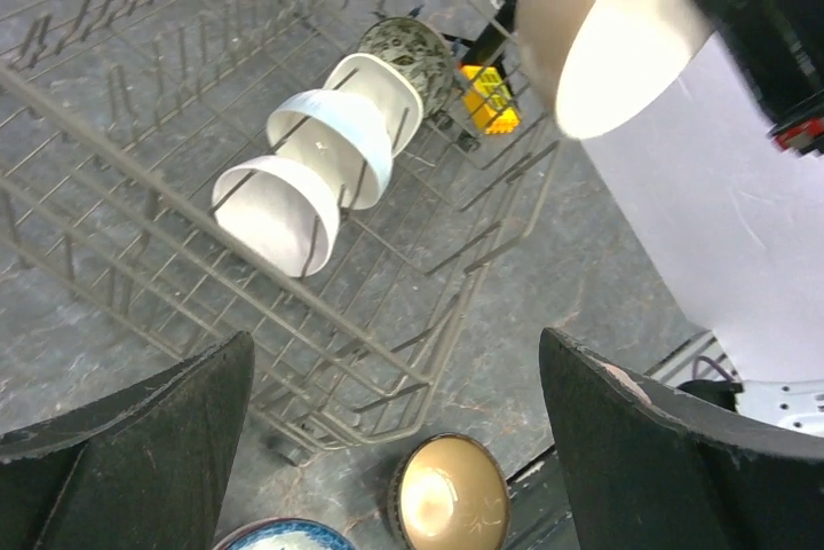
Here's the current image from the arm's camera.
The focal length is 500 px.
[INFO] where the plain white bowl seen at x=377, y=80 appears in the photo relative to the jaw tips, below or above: above
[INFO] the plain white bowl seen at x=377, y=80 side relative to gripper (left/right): left
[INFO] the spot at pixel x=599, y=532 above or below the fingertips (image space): below
